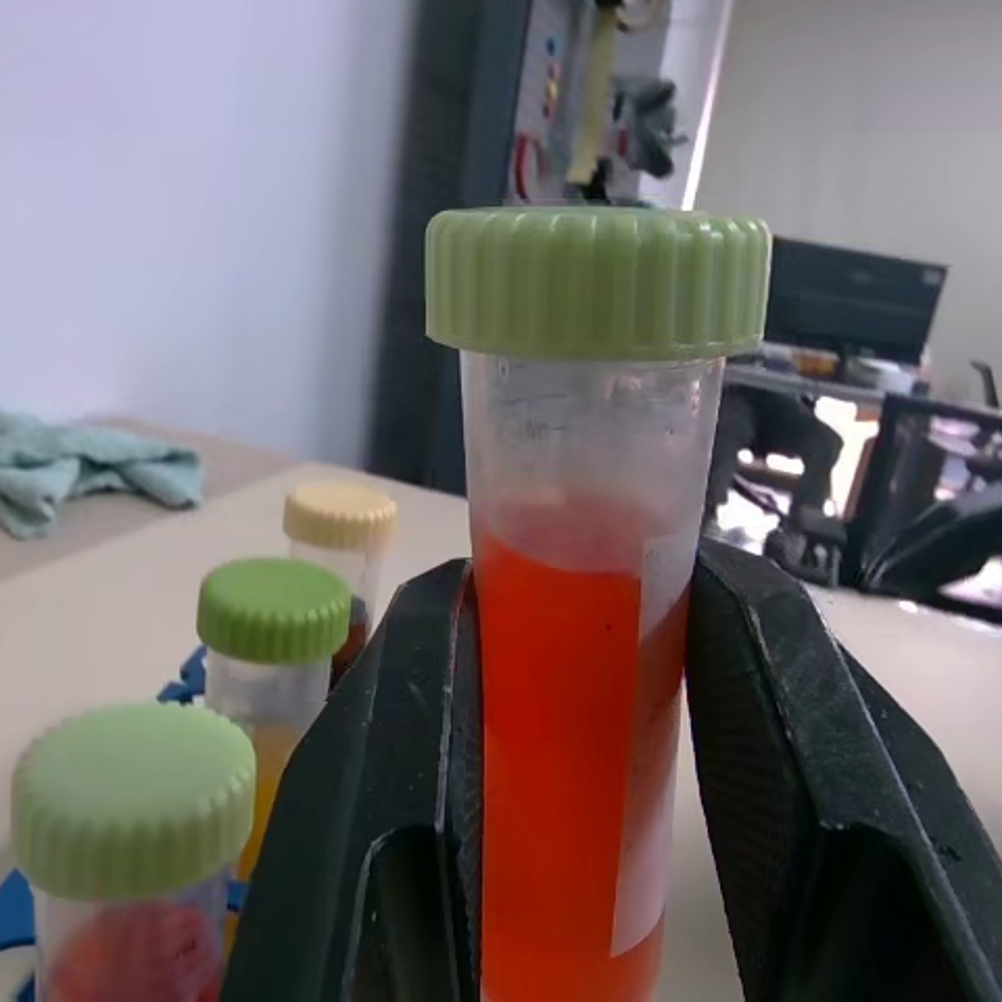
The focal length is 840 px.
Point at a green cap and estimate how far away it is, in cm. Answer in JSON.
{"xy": [525, 282], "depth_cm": 7.2}
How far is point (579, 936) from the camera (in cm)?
9.6
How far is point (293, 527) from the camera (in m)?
0.252
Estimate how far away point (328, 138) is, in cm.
96.1
